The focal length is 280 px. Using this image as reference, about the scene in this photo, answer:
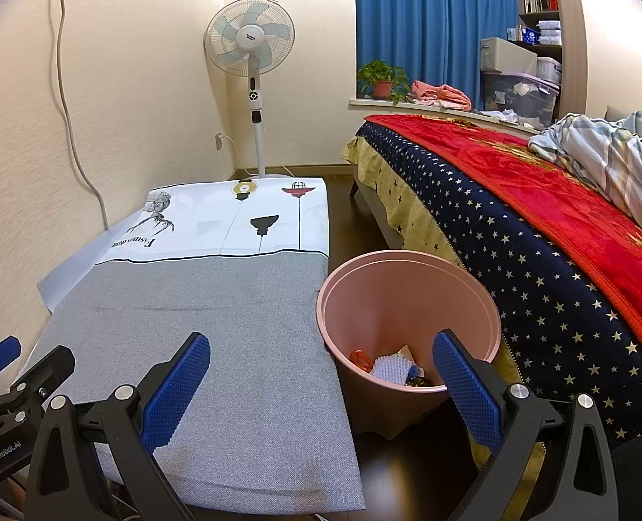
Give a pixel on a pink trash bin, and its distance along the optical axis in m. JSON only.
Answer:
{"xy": [410, 319], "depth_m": 0.478}

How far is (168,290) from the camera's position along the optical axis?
14.28 inches

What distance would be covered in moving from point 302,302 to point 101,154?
1.864 feet

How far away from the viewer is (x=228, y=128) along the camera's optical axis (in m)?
1.473

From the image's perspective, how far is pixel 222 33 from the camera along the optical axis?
2.963ft

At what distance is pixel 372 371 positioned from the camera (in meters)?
0.424

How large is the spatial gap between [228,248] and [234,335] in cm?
19.6

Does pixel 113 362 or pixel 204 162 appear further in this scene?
pixel 204 162

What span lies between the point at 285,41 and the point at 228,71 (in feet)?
1.065

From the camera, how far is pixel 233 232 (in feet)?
1.624

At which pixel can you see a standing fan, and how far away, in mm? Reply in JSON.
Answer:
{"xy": [251, 46], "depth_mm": 970}

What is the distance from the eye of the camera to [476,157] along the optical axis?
461 millimetres

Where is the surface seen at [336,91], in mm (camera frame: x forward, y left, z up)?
(1434, -95, 1015)

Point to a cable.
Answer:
[63,100]

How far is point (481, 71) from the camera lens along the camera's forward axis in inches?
68.55

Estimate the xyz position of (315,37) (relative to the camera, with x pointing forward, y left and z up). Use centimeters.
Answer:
(121.2, 3.0, 129.9)

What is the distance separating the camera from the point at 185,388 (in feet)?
0.264

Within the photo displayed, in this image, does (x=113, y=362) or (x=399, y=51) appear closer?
(x=113, y=362)

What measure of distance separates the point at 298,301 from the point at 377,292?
0.163m

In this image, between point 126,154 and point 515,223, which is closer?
point 515,223
